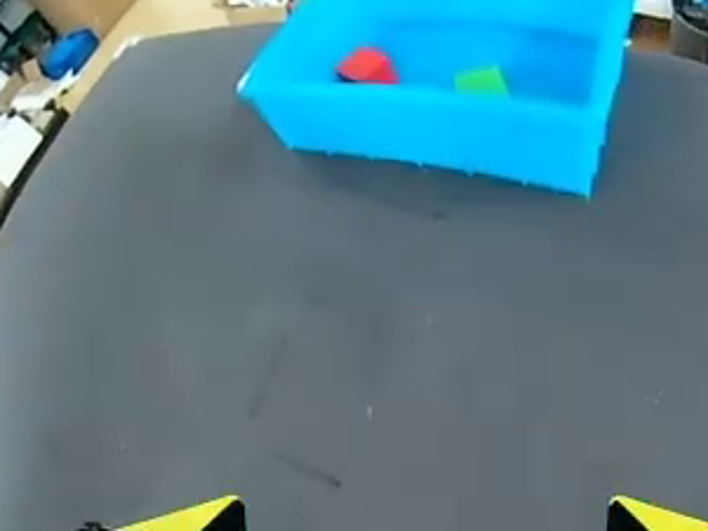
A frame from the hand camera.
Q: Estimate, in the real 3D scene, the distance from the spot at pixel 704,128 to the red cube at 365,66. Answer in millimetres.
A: 229 millimetres
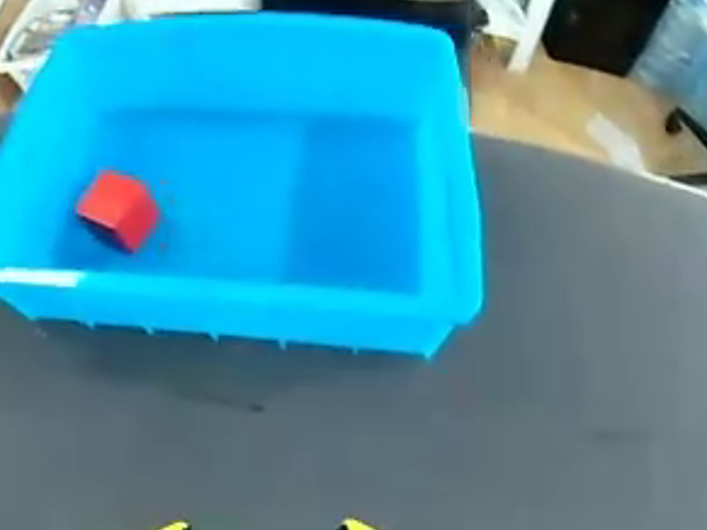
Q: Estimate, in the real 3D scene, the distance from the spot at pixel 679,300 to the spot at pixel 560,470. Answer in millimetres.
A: 143 millimetres
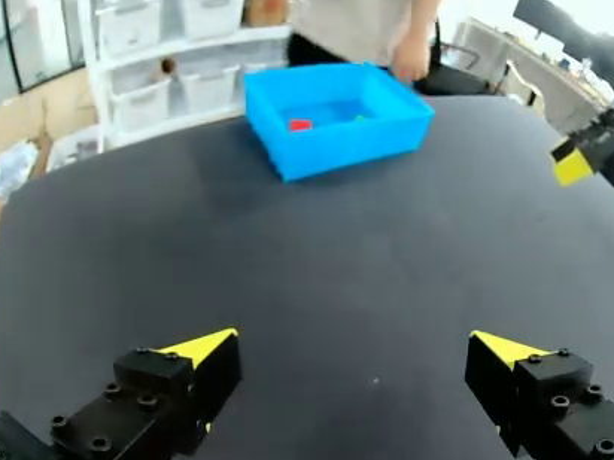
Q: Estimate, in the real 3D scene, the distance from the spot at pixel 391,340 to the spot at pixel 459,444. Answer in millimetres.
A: 119 millimetres
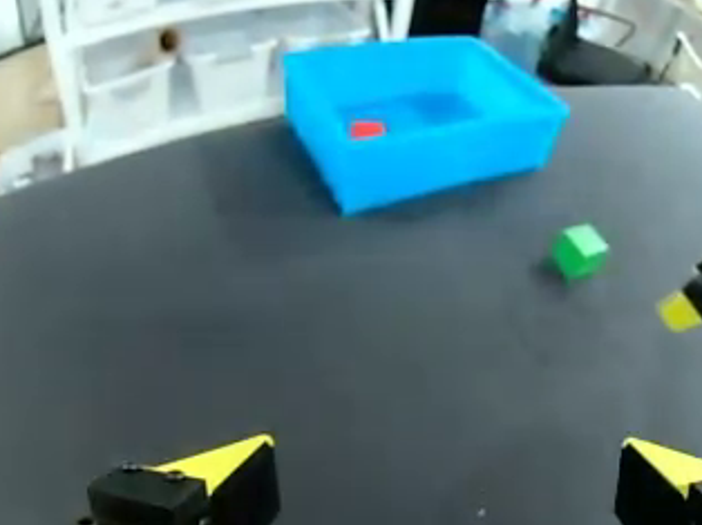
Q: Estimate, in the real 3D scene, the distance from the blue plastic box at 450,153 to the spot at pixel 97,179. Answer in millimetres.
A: 324 millimetres
